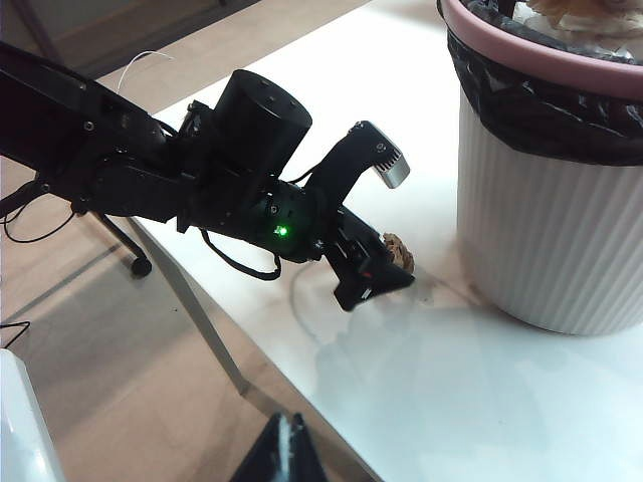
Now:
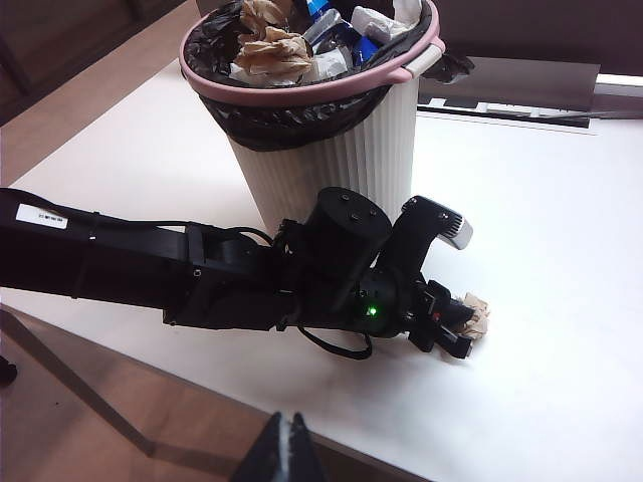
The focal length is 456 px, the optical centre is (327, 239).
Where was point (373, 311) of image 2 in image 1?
moved
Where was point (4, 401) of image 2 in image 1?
[133, 291]
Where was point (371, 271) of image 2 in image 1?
moved
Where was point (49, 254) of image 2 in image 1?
moved
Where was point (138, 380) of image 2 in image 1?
hidden
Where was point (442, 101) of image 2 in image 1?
out of view
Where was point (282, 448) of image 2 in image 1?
on the gripper
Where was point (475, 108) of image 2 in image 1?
out of view
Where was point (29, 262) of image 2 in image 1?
moved
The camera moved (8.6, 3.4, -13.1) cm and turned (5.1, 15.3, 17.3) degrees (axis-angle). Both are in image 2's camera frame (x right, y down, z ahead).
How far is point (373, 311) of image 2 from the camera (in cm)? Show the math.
Match in image 1: it moved, so can't triangulate
Estimated depth: about 37.3 cm
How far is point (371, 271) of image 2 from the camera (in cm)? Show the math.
Match in image 1: it moved, so can't triangulate
Estimated depth: about 39.0 cm
